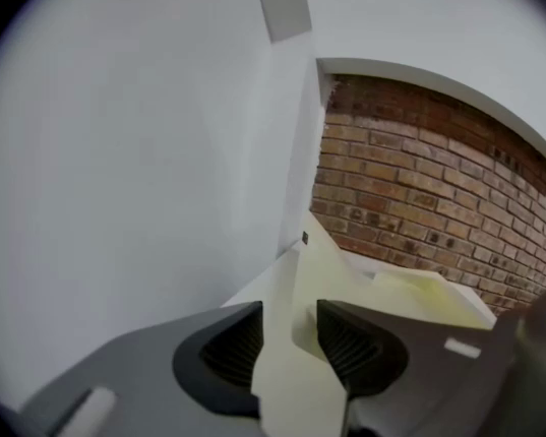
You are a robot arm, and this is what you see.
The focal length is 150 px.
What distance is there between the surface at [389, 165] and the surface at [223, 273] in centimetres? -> 70 centimeters
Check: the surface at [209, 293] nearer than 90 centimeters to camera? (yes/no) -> yes
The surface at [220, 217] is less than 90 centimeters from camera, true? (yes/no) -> yes
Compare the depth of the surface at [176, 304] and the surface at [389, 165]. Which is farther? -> the surface at [389, 165]
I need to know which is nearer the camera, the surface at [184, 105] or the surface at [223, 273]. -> the surface at [184, 105]
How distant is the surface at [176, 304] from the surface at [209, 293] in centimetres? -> 12 centimeters
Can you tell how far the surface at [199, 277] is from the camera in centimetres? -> 41 centimeters
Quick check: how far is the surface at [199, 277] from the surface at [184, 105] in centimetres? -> 43 centimeters
